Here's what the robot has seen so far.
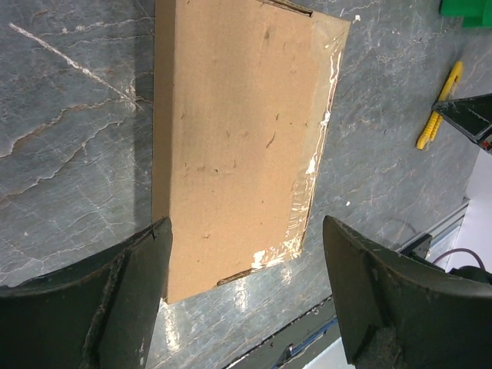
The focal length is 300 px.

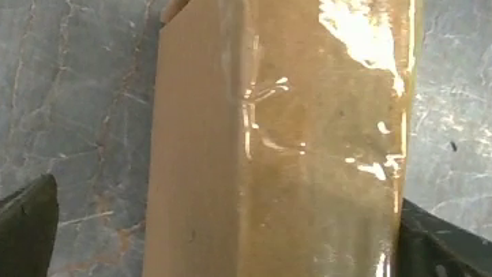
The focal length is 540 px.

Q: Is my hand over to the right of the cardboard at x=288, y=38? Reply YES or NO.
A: NO
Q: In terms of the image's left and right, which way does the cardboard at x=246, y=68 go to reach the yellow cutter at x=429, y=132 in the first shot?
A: Right
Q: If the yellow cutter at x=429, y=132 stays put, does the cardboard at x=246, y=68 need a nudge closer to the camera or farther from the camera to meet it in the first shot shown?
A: Farther
